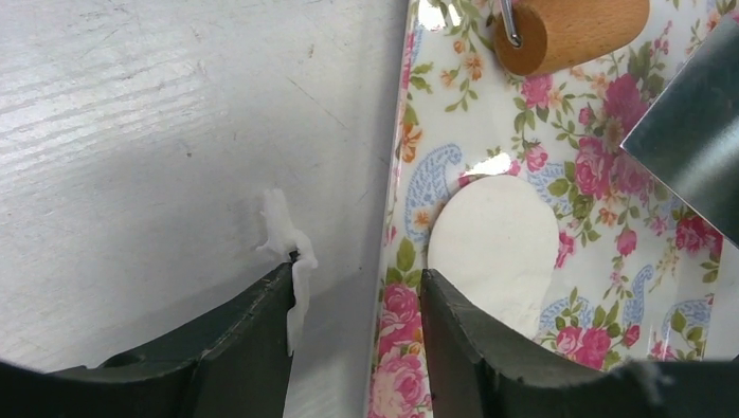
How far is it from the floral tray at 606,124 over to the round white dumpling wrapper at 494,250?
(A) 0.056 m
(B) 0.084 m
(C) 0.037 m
(B)
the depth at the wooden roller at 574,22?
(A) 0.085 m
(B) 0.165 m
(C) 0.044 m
(B)
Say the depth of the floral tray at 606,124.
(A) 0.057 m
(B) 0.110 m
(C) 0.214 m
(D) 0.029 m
(C)
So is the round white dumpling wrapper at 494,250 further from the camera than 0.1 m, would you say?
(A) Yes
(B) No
(A)
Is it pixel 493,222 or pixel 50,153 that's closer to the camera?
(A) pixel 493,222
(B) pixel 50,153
(B)
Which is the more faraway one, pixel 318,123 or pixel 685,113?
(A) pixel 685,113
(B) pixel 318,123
(A)
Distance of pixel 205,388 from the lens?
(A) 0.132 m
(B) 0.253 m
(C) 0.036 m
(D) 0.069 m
(D)
